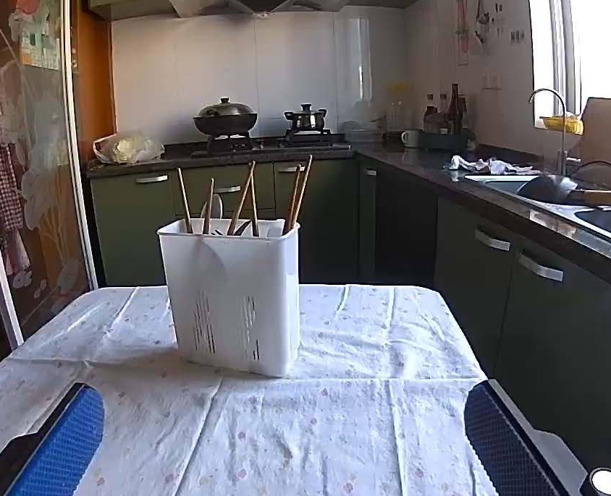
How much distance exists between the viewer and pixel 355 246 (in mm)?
2176

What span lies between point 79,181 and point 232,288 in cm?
170.9

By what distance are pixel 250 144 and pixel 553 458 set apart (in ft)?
7.273

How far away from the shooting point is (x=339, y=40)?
2.402 m

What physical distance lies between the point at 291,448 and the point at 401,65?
2.562m

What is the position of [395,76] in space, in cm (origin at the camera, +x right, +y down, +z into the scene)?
(54.9, -103.2, 250.8)

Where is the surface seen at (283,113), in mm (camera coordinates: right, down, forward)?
(-120, -768, 2474)

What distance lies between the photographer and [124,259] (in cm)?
203.7

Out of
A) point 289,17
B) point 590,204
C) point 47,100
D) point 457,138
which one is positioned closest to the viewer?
point 590,204

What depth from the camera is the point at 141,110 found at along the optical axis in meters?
2.347

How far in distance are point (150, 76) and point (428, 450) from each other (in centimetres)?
247.3

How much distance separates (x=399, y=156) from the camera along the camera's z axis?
1811 mm

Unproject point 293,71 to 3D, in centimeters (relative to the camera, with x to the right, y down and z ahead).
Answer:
(-5.9, -101.4, 241.7)

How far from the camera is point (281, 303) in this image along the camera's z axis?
1.421 ft

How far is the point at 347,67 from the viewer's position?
96.74 inches

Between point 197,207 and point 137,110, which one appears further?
point 137,110

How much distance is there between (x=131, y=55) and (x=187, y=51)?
12.83 inches

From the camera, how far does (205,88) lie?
2370 mm

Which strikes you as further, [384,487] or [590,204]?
[590,204]

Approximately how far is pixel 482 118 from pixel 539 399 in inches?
58.44

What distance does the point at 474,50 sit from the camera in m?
1.832

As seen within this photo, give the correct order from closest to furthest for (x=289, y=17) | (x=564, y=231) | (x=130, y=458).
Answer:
(x=130, y=458) < (x=564, y=231) < (x=289, y=17)

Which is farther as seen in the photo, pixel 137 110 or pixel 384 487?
pixel 137 110
